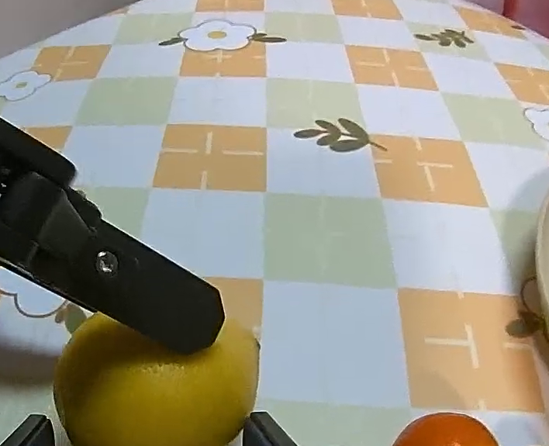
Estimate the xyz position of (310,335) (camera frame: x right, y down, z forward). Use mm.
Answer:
(14, 42, 215)

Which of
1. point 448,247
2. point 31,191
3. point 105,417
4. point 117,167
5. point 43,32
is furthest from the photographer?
point 43,32

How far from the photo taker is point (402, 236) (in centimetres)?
25.6

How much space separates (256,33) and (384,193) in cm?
18.8

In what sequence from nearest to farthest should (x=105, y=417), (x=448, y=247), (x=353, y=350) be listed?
(x=105, y=417), (x=353, y=350), (x=448, y=247)

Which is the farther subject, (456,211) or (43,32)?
(43,32)

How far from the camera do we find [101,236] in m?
0.116

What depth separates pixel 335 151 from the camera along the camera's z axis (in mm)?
300

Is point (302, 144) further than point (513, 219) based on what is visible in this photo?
Yes

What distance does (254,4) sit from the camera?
0.448m

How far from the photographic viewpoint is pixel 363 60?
378 mm

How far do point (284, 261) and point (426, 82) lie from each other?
18.5 centimetres

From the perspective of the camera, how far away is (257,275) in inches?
9.32

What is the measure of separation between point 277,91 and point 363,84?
5.5cm

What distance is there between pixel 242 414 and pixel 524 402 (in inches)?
4.69

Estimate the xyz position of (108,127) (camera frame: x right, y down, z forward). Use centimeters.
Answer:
(-9.1, -5.5, 31.5)

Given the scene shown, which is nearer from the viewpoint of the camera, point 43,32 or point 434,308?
point 434,308

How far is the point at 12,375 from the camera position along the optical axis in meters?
0.196

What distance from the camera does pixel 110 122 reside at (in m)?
0.318

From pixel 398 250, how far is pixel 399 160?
0.066 meters

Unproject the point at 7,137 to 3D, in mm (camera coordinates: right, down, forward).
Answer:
(-41, -14, 83)

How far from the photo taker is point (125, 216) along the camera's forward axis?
26.1cm

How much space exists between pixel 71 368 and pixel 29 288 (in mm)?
116
